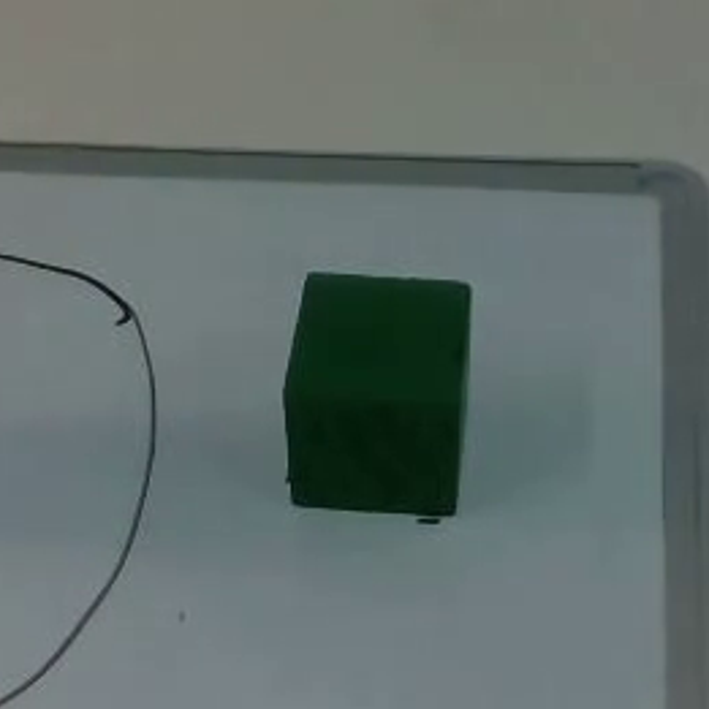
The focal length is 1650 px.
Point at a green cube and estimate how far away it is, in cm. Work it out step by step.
Position in the image: (381, 343)
Edge pixels: (366, 508), (383, 278)
Apparent size = sqrt((383 - 366)^2 + (508 - 278)^2) = 231 px
Actual size: about 6.7 cm
Depth = focal length * actual size / apparent size = 1650 * 6.7 / 231 = 47.9 cm
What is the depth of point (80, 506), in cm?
49.1
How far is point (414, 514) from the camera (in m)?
0.485
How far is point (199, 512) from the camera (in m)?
0.488
